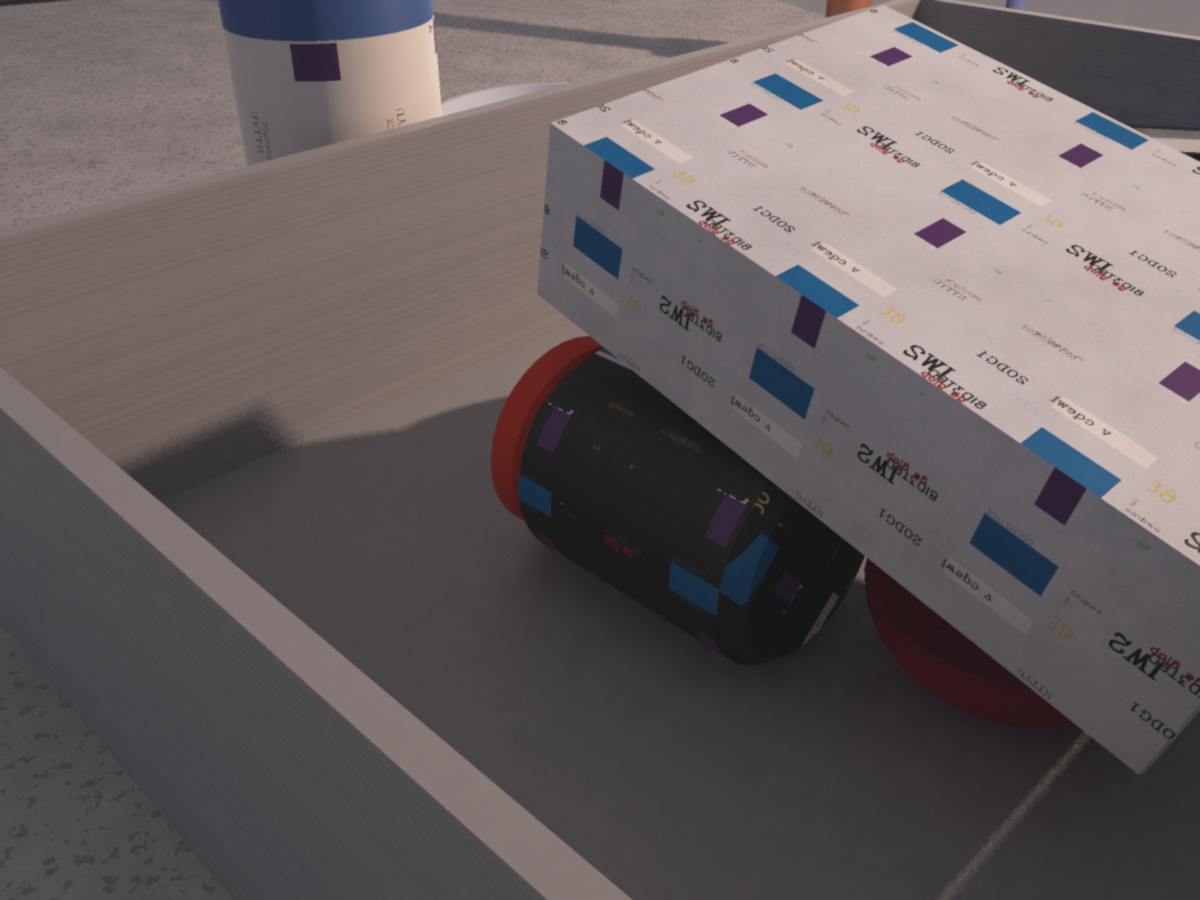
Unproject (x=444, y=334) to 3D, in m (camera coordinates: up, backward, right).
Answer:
(0.053, -0.519, -0.071)

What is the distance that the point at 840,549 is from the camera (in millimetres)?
357

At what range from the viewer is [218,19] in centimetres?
123.6

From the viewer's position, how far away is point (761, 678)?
1.180ft

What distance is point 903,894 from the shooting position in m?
0.292

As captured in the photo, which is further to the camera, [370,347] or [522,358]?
[522,358]

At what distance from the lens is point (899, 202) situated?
0.312m

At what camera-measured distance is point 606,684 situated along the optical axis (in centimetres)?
35.8

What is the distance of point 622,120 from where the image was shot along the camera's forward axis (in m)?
0.329

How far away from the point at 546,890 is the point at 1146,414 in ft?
0.591

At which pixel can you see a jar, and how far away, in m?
(664,507), 0.336 m

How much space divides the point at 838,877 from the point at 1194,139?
1.012 ft

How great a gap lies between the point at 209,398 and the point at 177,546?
9.15 inches

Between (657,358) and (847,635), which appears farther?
(847,635)

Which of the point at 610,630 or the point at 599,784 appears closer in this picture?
the point at 599,784

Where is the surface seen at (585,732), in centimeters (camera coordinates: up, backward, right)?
(-8.4, -34.1, -0.4)

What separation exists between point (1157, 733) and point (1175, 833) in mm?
75

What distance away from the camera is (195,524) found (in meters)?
0.432
